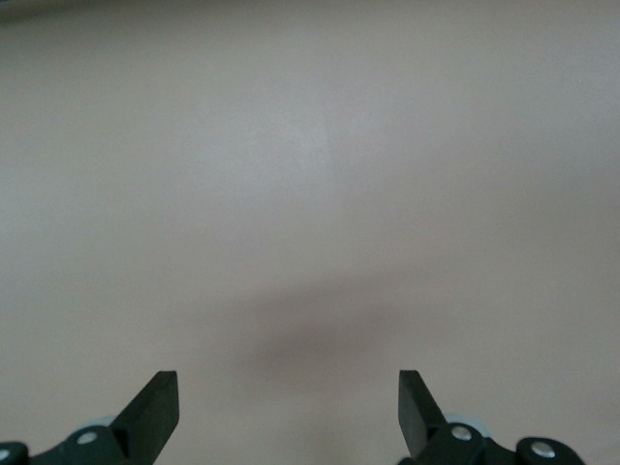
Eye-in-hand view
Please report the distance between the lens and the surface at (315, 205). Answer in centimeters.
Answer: 59.7 centimeters
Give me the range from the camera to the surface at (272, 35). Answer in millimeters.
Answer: 569 millimeters
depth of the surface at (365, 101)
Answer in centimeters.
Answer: 58.2 centimeters
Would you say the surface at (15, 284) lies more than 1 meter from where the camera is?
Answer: nope
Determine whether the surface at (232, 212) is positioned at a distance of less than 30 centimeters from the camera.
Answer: nope
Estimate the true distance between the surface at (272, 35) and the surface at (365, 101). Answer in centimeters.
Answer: 17.3 centimeters
